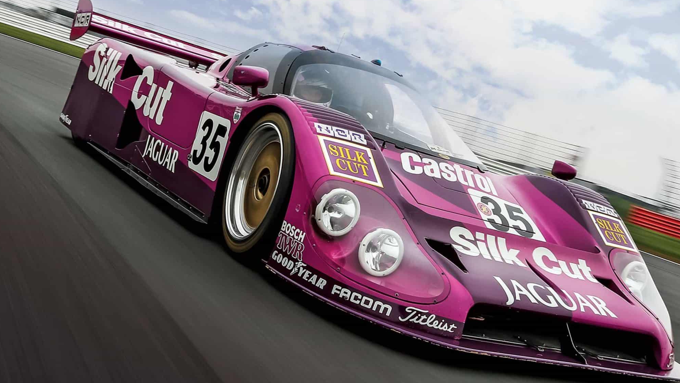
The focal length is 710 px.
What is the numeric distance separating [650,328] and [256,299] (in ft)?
5.34

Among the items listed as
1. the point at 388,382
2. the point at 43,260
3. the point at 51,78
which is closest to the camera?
the point at 388,382

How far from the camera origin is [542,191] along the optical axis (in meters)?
3.88

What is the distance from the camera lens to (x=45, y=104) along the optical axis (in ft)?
25.8

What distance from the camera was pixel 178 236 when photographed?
141 inches

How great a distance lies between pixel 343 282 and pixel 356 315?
5.4 inches

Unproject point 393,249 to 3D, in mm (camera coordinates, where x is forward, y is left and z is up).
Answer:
(2714, -205, -221)

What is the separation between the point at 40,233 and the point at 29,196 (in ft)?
2.18

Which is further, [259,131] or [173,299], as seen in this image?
[259,131]

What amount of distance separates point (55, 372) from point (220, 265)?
55.8 inches

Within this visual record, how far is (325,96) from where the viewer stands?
13.2 feet

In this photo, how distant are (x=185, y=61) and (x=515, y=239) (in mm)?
4658

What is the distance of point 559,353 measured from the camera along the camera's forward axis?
2.70 metres

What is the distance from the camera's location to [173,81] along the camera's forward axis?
446 centimetres

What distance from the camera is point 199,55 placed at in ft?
20.6

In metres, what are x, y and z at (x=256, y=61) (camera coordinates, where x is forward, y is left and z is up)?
(4.61, 0.53, 0.84)

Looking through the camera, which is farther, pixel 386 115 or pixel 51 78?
pixel 51 78

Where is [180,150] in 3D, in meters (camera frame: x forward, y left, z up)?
(4.06, 0.89, 0.23)

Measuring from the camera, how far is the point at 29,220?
125 inches

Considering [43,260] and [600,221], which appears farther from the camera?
[600,221]

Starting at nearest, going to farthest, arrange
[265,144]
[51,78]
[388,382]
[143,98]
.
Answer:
[388,382] → [265,144] → [143,98] → [51,78]

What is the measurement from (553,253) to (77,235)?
2.10 m

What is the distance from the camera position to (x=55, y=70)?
12022mm
